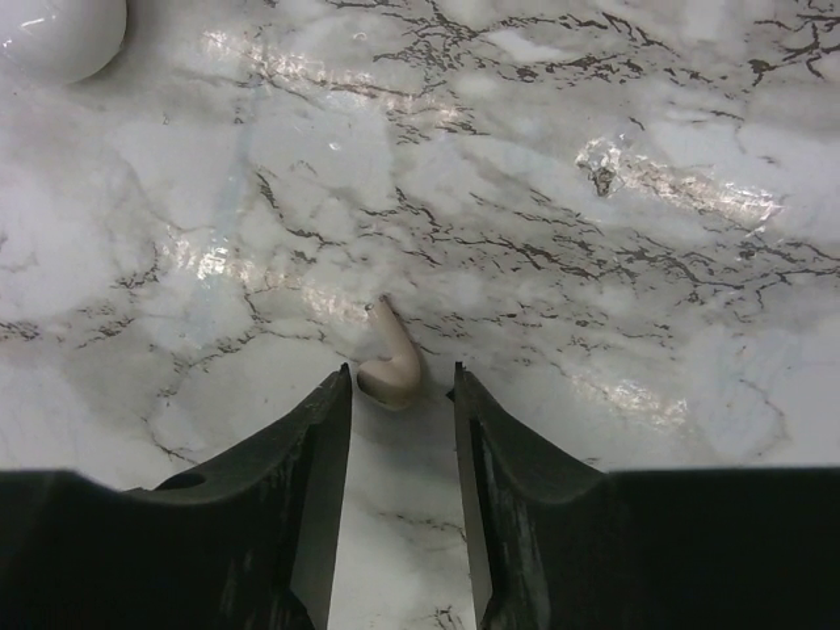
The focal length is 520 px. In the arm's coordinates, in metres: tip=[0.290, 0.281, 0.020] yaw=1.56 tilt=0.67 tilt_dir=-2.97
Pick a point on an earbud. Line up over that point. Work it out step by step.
Earbud: at (389, 381)
Spot straight below the gripper: (404, 381)
Error right in the picture: about -0.005 m
Error up in the picture: about 0.000 m
Picture right, in the arm's axes = (cos(yaw), sin(yaw)) = (cos(1.56), sin(1.56)) = (0.011, 1.000)
Picture up, in the arm's axes = (-sin(yaw), cos(yaw)) = (-1.000, 0.011)
Move = error right * picture right + error up * picture up = -0.005 * (0.011, 1.000) + 0.000 * (-1.000, 0.011) = (0.000, -0.005) m
New position = tip + move = (0.290, 0.281) + (0.000, -0.005) = (0.290, 0.276) m
Distance to move = sqrt(0.000^2 + (-0.005)^2) = 0.005 m
Lined up to begin with (within 0.02 m)? 0.005 < 0.02, so yes
